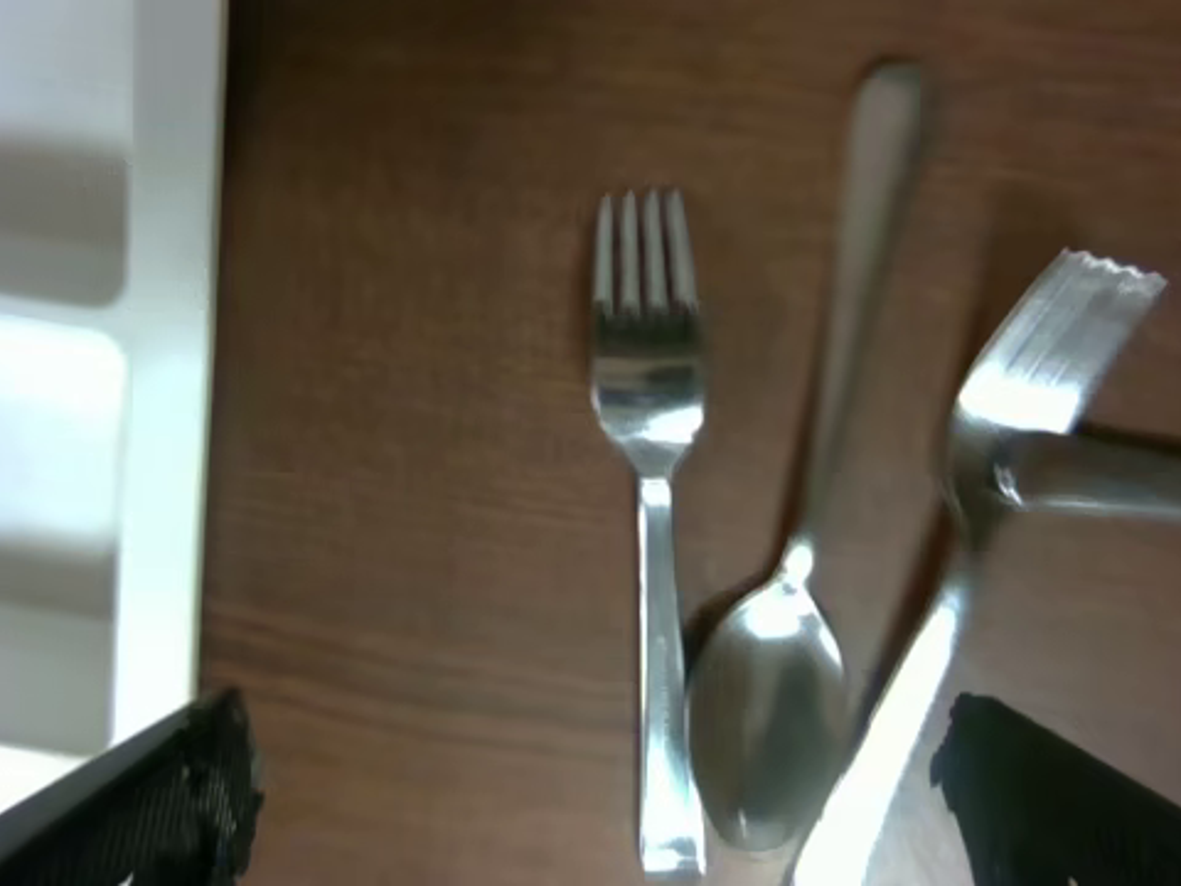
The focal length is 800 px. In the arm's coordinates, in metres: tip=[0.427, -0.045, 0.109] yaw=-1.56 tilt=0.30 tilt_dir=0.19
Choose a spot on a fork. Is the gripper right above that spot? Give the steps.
Fork: pixel (645, 360)
Where the gripper would land: (625, 512)
Offset right in the image ≈ 0.005 m
Offset up in the image ≈ 0.041 m
Image right, in the arm's axes = (cos(yaw), sin(yaw)) = (cos(-1.56), sin(-1.56)) = (0.011, -1.000)
Image up, in the arm's axes = (-sin(yaw), cos(yaw)) = (1.000, 0.011)
Move = offset right × image right + offset up × image up = 0.005 × (0.011, -1.000) + 0.041 × (1.000, 0.011) = (0.041, -0.005) m
New position = tip + move = (0.427, -0.045) + (0.041, -0.005) = (0.468, -0.050) m
Distance to move = √(0.041² + (-0.005)²) = 0.041 m
Lined up (within 0.02 m)? 0.041 ≥ 0.02, so no
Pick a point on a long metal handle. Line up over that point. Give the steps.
Long metal handle: pixel (1066, 476)
Where the gripper would land: (625, 512)
Offset right in the image ≈ 0.112 m
Offset up in the image ≈ 0.012 m
Image right, in the arm's axes = (cos(yaw), sin(yaw)) = (cos(-1.56), sin(-1.56)) = (0.011, -1.000)
Image up, in the arm's axes = (-sin(yaw), cos(yaw)) = (1.000, 0.011)
Move = offset right × image right + offset up × image up = 0.112 × (0.011, -1.000) + 0.012 × (1.000, 0.011) = (0.013, -0.112) m
New position = tip + move = (0.427, -0.045) + (0.013, -0.112) = (0.440, -0.157) m
Distance to move = √(0.013² + (-0.112)²) = 0.113 m
Lined up already (within 0.02 m)? 0.113 ≥ 0.02, so no
